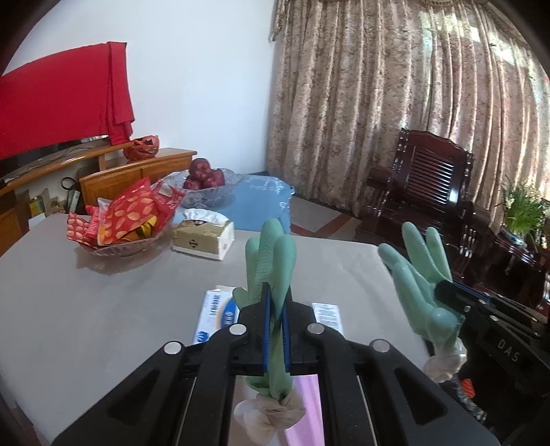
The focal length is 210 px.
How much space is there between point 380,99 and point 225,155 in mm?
1636

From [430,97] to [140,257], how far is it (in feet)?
7.163

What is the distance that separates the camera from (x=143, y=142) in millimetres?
1043

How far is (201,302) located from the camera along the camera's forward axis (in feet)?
1.043

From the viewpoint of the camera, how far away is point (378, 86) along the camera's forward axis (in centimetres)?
138.0

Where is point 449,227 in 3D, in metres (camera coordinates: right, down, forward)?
(1.248, -0.041, 1.131)

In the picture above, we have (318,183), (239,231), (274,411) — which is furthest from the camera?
(318,183)

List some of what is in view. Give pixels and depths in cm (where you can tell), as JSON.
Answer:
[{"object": "grey table", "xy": [103, 302], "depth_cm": 26.6}, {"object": "tissue pack", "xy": [203, 237], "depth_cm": 39.7}, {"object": "green rubber glove", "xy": [272, 254]}]

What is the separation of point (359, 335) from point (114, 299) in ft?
1.361

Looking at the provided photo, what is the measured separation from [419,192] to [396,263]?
65.23 inches

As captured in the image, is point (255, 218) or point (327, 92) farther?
point (327, 92)

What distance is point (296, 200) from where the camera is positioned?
2.201 meters

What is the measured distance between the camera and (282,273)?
10.3 cm

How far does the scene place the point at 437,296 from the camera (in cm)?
13.1

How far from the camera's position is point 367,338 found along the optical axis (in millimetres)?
273

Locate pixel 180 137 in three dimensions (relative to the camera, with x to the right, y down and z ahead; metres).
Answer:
(-0.815, -0.835, 1.551)

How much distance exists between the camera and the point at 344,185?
196.9 cm
